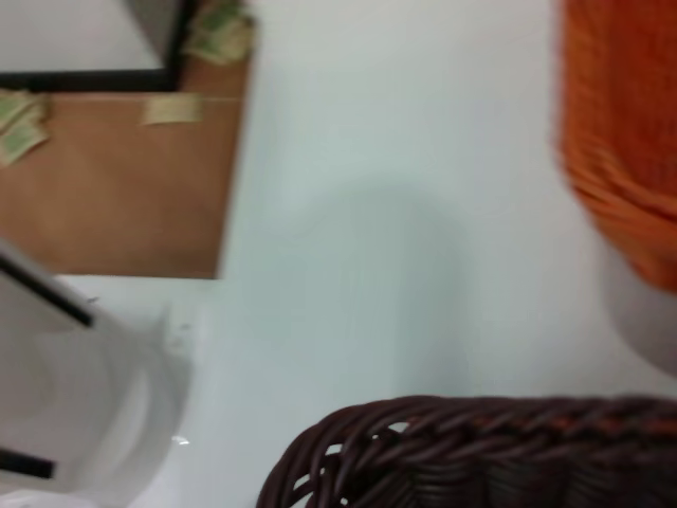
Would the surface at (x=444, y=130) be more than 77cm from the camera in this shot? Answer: No.
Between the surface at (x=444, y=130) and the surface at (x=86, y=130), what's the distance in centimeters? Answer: 22.5
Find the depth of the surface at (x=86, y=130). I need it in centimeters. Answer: 40.1
